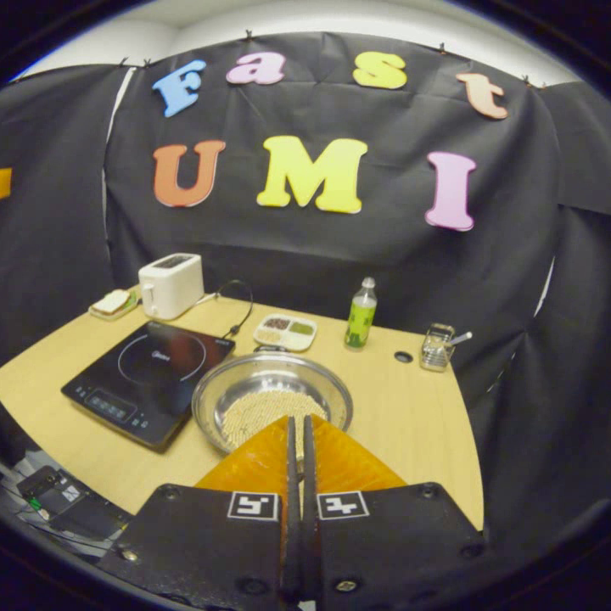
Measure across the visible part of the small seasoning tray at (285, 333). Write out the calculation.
Real span ≈ 16.1 cm
Opposite edges: (257, 327), (314, 338)
Span in pixels = √((314 − 257)² + (338 − 327)²) = 58 px
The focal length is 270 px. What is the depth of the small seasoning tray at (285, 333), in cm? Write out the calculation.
Distance = focal length × real span ÷ span in pixels = 270 × 16.1 ÷ 58 = 74.9 cm
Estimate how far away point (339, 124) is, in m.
0.72
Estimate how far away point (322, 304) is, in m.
0.99
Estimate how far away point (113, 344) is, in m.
0.60
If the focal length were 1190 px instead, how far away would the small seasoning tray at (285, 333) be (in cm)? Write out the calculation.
Distance = focal length × real span ÷ span in pixels = 1190 × 16.1 ÷ 58 = 330.3 cm
